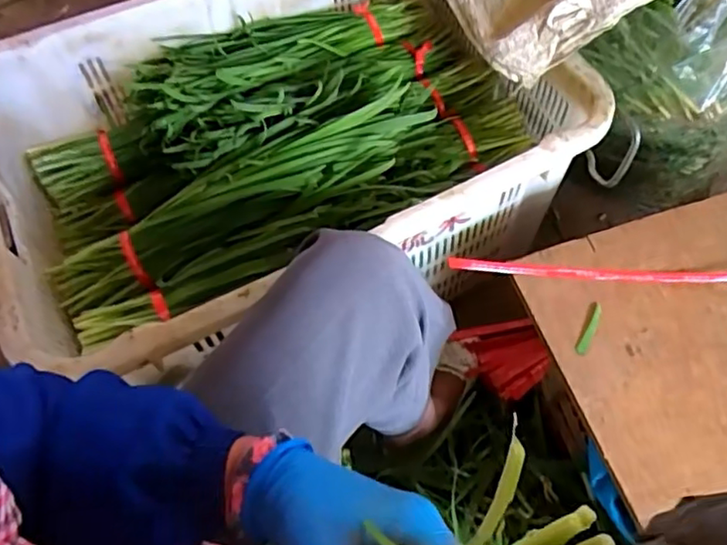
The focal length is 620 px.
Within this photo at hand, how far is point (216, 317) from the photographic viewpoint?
1.858 ft

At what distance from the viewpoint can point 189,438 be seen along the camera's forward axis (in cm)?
34.7

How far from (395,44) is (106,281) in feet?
1.680

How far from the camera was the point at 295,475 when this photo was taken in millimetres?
326

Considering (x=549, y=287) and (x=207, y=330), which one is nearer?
(x=207, y=330)

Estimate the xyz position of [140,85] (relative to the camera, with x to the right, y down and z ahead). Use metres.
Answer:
(-0.273, -0.231, 0.755)

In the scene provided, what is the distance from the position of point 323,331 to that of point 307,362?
2.5cm

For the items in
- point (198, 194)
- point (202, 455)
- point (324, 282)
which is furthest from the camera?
point (198, 194)

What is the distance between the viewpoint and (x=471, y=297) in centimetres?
93.1

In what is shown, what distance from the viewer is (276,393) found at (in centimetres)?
44.9

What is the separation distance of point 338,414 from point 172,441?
6.08 inches

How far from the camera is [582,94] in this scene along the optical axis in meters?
0.699

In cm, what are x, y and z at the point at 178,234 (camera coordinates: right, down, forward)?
(-21.0, -4.5, 71.6)

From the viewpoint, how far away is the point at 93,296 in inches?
27.97

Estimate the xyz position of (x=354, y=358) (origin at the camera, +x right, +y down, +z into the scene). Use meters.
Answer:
(-0.006, 0.064, 0.472)

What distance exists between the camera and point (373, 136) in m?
0.709

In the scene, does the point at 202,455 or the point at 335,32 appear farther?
the point at 335,32

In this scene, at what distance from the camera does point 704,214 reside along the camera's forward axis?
0.669 meters

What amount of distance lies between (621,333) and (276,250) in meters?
0.368

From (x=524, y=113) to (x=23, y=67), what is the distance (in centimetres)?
64.3

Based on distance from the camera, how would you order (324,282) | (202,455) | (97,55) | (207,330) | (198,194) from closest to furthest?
(202,455), (324,282), (207,330), (198,194), (97,55)

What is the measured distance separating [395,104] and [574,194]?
0.440m

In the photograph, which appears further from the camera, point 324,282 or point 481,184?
point 481,184
